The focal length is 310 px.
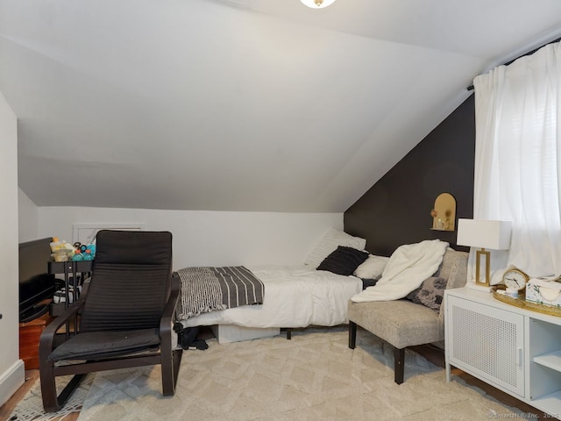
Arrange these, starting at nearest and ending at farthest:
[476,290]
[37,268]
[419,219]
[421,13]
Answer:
1. [421,13]
2. [476,290]
3. [37,268]
4. [419,219]

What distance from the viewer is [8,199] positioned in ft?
7.31

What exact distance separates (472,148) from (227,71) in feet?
7.36

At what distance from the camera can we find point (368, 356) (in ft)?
9.00

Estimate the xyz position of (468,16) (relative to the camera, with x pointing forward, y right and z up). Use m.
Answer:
(1.98, 1.19, 1.23)

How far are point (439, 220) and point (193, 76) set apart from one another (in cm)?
262

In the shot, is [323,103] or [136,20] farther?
[323,103]

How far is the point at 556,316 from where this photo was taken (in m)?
1.74

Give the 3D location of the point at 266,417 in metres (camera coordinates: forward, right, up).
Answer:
(1.93, -0.08, -1.27)

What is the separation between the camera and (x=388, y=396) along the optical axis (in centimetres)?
215

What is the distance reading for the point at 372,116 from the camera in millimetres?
3021

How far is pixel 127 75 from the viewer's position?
2326 millimetres

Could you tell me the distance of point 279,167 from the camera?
11.6 ft

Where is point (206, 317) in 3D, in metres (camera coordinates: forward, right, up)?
(2.89, -0.68, -0.98)

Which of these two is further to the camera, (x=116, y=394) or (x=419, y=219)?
(x=419, y=219)

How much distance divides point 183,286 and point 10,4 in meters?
2.37

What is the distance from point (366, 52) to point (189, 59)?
1327 mm

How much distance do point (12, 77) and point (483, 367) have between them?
380 centimetres

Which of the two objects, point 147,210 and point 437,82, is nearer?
point 437,82

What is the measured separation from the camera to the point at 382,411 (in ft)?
6.52

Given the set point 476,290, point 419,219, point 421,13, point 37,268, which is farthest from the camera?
point 419,219

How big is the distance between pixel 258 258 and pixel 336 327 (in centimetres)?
146

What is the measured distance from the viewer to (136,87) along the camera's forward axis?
2416mm
